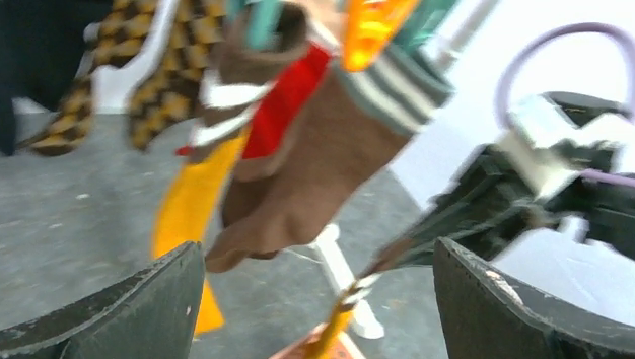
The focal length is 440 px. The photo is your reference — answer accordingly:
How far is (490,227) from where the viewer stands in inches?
13.71

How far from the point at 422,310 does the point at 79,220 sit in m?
0.53

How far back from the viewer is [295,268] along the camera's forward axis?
642mm

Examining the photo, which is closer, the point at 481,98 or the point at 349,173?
the point at 349,173

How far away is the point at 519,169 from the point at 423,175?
641 mm

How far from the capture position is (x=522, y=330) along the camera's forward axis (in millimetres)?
79

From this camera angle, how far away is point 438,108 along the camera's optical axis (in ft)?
0.90

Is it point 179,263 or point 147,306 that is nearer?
point 147,306

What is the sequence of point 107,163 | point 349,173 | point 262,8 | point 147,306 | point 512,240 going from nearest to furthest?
point 147,306
point 262,8
point 349,173
point 512,240
point 107,163

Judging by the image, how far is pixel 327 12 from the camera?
1.280ft

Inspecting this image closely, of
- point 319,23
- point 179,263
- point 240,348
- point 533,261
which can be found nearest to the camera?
point 179,263

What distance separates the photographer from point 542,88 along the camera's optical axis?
0.80 metres

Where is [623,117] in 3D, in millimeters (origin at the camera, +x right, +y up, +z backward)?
(252, 51, -357)

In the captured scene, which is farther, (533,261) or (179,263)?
(533,261)

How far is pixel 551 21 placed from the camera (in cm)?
77.6

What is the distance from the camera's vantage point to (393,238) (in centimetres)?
81.8

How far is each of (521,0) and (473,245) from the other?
2.097 ft

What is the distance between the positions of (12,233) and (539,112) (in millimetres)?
521

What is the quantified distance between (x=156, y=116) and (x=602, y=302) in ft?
2.57

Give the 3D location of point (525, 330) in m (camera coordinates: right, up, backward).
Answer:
(0.038, -0.027, -0.078)

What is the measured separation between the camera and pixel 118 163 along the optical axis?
0.61m

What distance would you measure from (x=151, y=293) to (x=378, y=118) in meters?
0.22

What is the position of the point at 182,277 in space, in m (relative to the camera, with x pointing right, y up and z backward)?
(-0.038, -0.027, -0.122)
